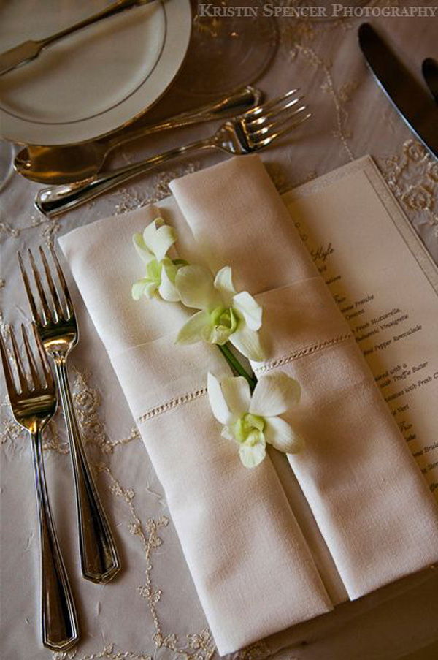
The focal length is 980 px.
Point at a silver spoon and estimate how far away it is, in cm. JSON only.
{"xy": [99, 149], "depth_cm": 63.5}
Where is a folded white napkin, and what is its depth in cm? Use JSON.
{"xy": [195, 453], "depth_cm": 53.8}
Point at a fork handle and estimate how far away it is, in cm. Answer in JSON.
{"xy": [87, 498], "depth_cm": 55.7}
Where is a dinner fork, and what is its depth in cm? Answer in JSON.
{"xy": [59, 349], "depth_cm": 59.1}
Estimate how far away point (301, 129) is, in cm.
63.9
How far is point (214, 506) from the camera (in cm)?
52.9
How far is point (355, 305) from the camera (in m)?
0.589
